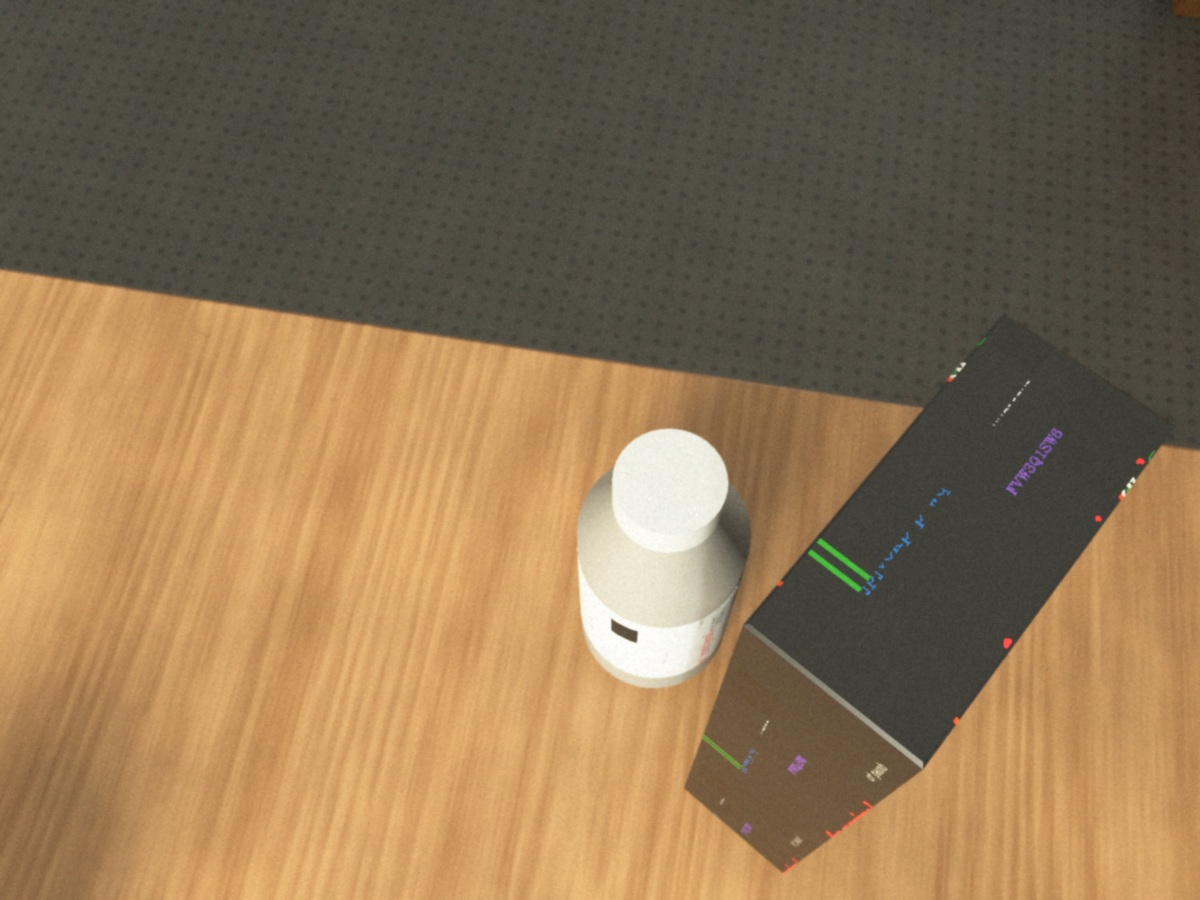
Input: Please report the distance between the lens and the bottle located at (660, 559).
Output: About 32.6 centimeters.
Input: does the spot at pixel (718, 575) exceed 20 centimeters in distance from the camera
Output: Yes
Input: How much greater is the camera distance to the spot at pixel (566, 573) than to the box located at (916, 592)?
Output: Close to 20.2 centimeters.
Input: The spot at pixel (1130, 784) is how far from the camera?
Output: Somewhere near 40.3 centimeters.
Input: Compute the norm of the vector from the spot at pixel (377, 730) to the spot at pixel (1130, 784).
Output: Around 25.1 centimeters.
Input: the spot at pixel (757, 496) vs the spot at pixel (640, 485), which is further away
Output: I'd go with the spot at pixel (757, 496).
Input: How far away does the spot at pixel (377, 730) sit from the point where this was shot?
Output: Roughly 41.1 centimeters from the viewpoint.
